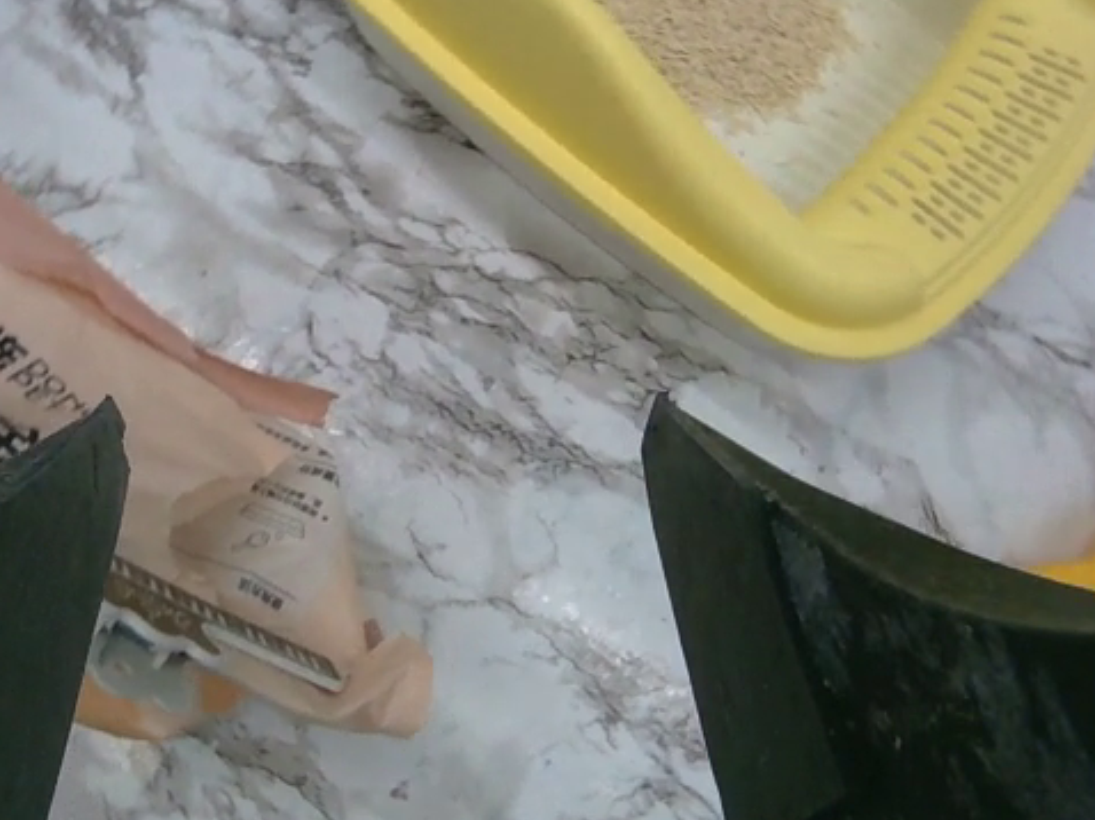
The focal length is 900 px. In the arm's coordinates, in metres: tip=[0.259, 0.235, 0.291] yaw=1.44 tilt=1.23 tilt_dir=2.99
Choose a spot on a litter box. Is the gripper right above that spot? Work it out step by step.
Litter box: at (851, 218)
Spot straight below the gripper: (383, 573)
Offset right in the picture ≈ 0.194 m
Offset up in the picture ≈ 0.133 m
Picture right, in the arm's axes = (cos(yaw), sin(yaw)) = (cos(1.44), sin(1.44)) = (0.130, 0.991)
Picture up, in the arm's axes = (-sin(yaw), cos(yaw)) = (-0.991, 0.130)
Move = offset right × picture right + offset up × picture up = 0.194 × (0.130, 0.991) + 0.133 × (-0.991, 0.130) = (-0.107, 0.210) m
Target = tip + move = (0.259, 0.235) + (-0.107, 0.210) = (0.152, 0.445) m
Distance to move = √((-0.107)² + 0.210²) = 0.236 m
Lined up (within 0.02 m)? 0.236 ≥ 0.02, so no
